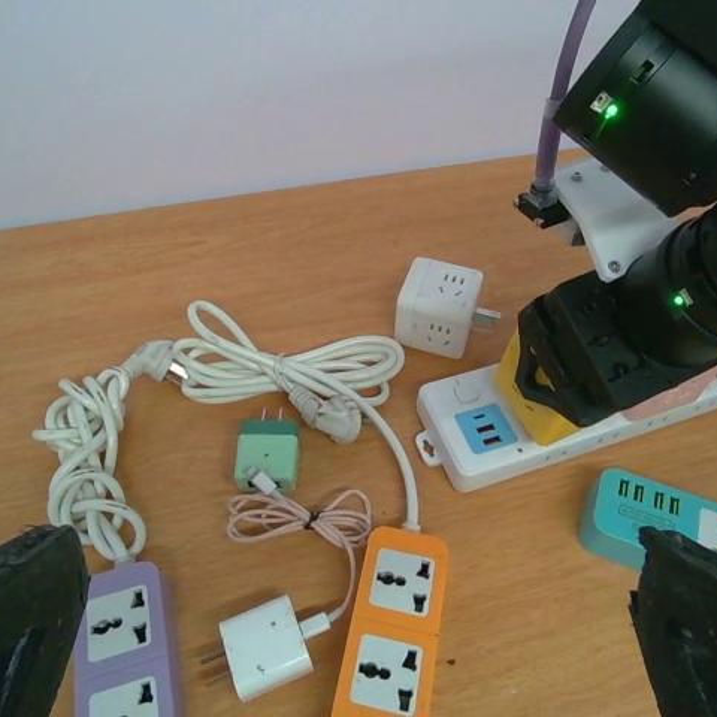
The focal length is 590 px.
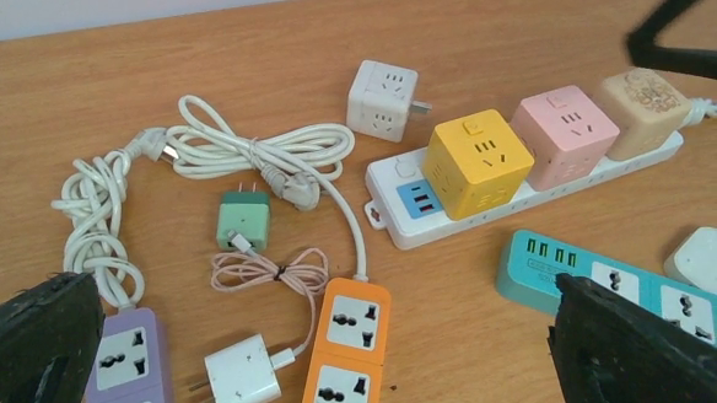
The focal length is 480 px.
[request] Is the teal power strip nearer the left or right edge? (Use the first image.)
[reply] Right
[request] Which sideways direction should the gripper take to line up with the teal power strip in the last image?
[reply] Right
